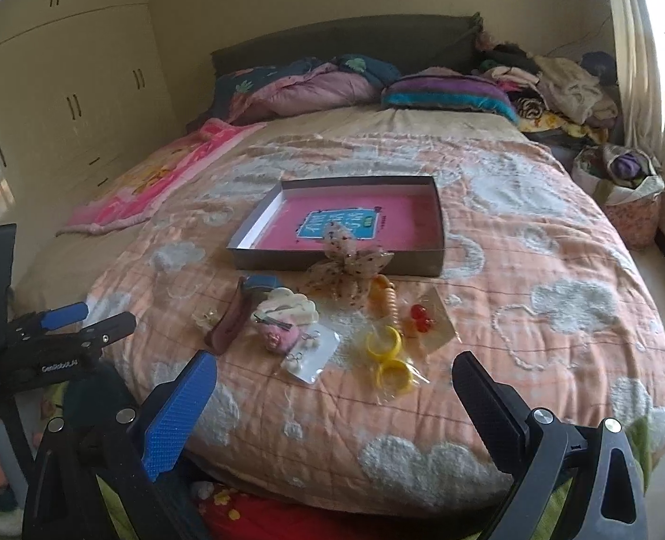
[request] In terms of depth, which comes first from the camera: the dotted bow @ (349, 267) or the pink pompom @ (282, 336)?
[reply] pink pompom
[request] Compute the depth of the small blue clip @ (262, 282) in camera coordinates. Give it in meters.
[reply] 0.348
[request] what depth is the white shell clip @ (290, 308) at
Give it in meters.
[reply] 0.329
